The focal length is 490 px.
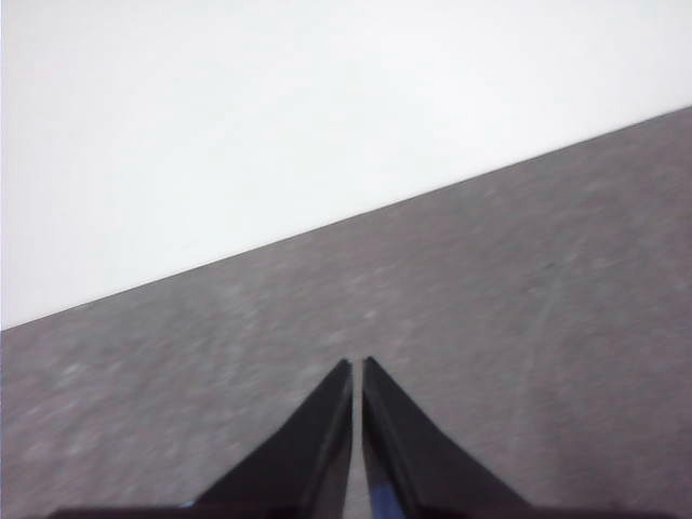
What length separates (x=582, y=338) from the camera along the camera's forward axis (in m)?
0.391

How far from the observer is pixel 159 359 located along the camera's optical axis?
1.901ft

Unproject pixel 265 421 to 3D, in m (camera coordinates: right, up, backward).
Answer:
(-0.079, -0.144, -0.430)

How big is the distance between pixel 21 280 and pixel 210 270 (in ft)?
1.059

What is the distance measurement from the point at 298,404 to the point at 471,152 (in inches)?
18.62

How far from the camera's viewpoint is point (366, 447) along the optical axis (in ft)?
0.376

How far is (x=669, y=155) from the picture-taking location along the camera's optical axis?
1.991ft

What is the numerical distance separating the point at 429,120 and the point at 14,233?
2.175ft

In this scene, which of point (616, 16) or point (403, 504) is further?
point (616, 16)

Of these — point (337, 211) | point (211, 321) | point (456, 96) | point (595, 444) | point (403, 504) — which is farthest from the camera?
point (337, 211)

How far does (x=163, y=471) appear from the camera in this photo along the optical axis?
417mm

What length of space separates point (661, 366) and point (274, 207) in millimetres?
563

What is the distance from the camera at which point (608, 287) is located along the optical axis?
43.4 cm

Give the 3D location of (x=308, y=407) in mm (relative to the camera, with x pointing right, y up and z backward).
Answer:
(-9, -29, -96)

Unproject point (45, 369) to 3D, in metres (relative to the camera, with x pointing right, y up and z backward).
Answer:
(-0.411, -0.149, -0.652)

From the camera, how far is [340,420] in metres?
0.093

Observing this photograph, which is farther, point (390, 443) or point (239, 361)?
point (239, 361)

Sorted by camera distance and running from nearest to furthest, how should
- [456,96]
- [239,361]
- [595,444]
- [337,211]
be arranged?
[595,444], [239,361], [456,96], [337,211]

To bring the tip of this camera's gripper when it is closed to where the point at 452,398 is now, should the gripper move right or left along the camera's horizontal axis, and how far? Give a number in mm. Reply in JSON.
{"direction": "right", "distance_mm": 75}

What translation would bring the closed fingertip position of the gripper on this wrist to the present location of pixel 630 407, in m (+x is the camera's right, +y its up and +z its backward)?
(0.183, -0.070, -0.203)

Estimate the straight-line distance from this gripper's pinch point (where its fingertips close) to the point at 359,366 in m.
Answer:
0.336

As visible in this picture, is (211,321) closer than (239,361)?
No

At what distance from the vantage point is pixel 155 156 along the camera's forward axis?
2.367ft

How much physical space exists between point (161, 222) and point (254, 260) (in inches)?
6.44

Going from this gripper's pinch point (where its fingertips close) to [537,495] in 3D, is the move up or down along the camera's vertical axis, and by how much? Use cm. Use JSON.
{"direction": "down", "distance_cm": 11.4}

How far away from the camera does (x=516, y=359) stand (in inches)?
15.56

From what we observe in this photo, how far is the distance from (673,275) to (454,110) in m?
0.385
